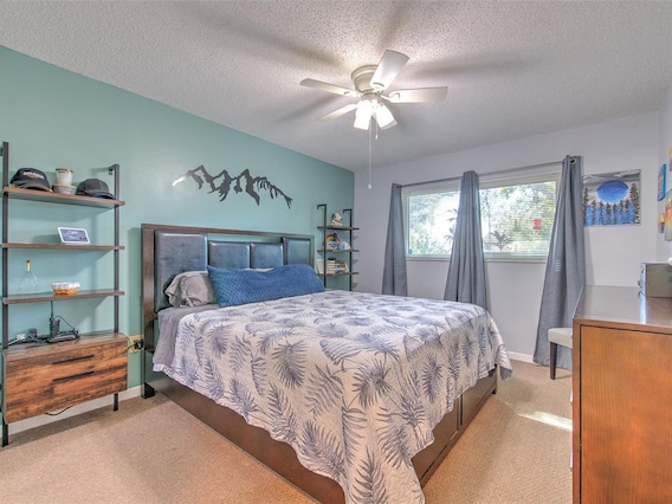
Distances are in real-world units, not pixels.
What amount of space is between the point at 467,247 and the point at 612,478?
10.0ft

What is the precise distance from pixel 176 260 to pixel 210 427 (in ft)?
4.63

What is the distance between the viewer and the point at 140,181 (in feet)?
8.65

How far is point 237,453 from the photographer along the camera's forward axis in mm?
1869

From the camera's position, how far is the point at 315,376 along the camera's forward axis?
1393mm

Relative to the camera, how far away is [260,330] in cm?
178

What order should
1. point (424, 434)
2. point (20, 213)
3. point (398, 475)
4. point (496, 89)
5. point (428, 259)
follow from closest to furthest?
point (398, 475) < point (424, 434) < point (20, 213) < point (496, 89) < point (428, 259)

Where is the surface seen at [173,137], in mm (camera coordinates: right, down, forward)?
(-1514, -1060, 2853)

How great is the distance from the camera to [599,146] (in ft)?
10.5

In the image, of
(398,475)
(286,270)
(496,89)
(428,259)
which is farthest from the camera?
(428,259)

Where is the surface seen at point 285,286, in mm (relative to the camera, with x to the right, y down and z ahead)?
(-497, 341, 3036)

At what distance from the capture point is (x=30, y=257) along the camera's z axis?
2096 mm

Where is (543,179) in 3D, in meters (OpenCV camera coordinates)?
(2.32, -0.82, 3.54)

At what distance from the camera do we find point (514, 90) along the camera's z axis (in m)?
2.53

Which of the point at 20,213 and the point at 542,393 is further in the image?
the point at 542,393

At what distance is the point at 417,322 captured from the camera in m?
1.95

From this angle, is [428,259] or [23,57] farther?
[428,259]

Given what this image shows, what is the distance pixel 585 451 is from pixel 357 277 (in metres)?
4.14

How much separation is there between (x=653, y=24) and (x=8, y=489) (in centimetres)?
428

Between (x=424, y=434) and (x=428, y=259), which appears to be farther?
(x=428, y=259)

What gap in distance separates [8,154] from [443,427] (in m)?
3.18

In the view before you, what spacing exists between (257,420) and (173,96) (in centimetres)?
263

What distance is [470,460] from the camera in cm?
184
